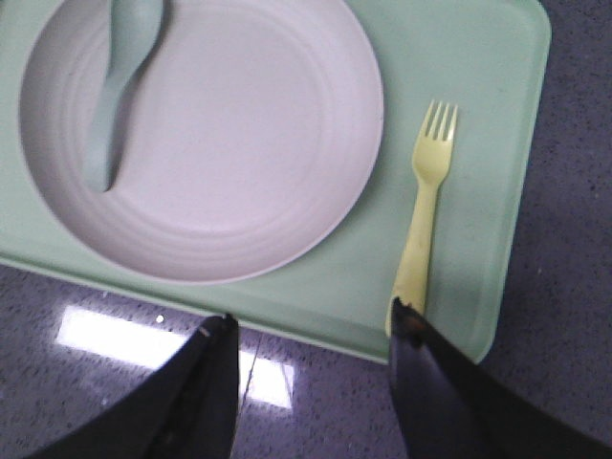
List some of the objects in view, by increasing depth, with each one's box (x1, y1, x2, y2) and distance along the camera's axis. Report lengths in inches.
1. yellow fork: [385, 101, 458, 336], 12.3 in
2. pink plate: [20, 0, 383, 283], 12.5 in
3. green tray: [0, 0, 551, 361], 12.8 in
4. gray spoon: [82, 0, 164, 192], 12.8 in

